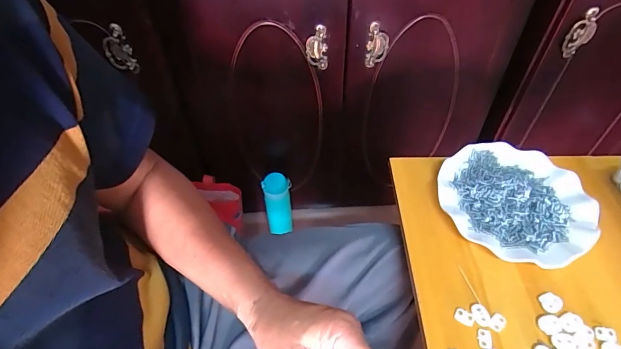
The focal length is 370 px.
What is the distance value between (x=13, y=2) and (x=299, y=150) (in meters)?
0.67

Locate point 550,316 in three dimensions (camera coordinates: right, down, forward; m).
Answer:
(0.250, 0.148, 0.386)

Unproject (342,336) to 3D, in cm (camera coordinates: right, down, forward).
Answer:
(2.5, 12.9, 29.4)

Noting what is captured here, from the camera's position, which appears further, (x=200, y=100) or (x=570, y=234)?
(x=200, y=100)

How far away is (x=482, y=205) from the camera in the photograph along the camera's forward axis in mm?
464

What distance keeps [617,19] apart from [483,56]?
0.21 metres

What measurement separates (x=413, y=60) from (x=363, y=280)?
0.48m

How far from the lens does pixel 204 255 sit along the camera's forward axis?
14.30 inches

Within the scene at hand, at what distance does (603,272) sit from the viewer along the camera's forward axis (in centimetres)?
42.5

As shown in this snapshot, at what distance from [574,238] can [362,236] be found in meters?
0.25

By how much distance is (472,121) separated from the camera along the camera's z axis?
83.7 cm

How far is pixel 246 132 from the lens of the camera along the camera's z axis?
0.83m

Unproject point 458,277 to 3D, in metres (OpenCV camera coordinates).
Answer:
(0.168, 0.117, 0.420)

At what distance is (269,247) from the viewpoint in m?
0.53

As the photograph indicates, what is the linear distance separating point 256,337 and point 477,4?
631mm

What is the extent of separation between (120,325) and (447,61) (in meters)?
0.70

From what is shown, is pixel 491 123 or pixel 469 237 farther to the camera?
pixel 491 123

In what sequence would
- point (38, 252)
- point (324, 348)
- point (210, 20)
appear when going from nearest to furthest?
point (38, 252) < point (324, 348) < point (210, 20)

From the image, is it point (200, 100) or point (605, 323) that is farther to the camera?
point (200, 100)

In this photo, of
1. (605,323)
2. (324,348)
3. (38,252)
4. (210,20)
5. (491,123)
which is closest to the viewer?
(38,252)

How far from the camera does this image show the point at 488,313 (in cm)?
38.8

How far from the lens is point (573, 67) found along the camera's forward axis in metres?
0.74

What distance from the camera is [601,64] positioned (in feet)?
2.37
